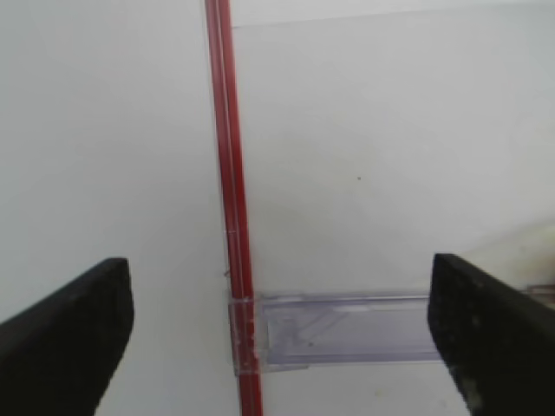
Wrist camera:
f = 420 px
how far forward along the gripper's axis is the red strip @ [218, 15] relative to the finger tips 96 mm
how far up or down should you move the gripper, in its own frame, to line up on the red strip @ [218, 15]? 72 mm up
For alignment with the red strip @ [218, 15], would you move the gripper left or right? Left
